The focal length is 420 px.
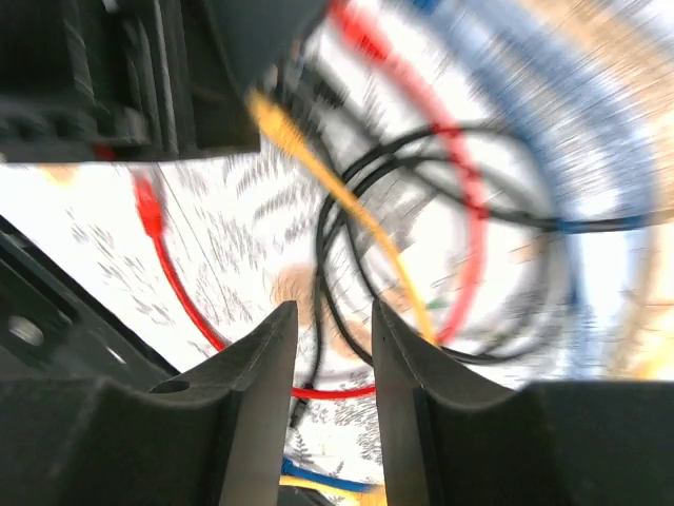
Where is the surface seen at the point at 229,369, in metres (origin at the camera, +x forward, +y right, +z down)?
(0.086, -0.022, 0.023)

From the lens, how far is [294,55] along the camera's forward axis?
22.4 centimetres

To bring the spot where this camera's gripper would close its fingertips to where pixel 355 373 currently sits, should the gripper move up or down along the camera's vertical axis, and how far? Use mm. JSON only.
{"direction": "down", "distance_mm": 59}

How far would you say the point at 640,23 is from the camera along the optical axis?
190 mm

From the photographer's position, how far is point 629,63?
0.643ft

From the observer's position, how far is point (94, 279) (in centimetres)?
29.9

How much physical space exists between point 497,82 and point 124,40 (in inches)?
6.69

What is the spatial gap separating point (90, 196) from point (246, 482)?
0.27 metres

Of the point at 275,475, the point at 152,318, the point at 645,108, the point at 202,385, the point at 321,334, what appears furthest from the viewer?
the point at 152,318

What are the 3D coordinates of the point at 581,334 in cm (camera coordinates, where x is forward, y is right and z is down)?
(24.1, 14.3, 4.5)

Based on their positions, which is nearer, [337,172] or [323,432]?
[337,172]

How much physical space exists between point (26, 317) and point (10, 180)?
4.16 inches

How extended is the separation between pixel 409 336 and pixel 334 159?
152mm

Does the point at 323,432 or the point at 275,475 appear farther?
the point at 323,432

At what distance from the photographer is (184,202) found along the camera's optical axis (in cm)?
26.5

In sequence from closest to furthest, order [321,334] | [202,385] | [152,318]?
[202,385], [321,334], [152,318]

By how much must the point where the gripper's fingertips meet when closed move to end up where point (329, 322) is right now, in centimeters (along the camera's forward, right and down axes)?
(12.2, -0.4, 2.3)

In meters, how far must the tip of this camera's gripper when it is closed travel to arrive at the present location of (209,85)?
0.11

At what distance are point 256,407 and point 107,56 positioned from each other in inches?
4.96

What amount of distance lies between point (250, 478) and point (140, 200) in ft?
0.79

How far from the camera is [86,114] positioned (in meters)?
0.14

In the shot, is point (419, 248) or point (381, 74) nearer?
point (381, 74)

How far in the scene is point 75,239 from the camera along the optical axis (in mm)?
291

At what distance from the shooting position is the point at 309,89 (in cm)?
22.8

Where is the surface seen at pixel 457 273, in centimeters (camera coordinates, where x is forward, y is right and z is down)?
(24.4, 7.1, 0.9)

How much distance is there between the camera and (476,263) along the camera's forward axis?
239 millimetres

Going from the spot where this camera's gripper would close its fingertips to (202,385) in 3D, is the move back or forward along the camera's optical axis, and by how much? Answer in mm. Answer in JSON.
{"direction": "back", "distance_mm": 75}
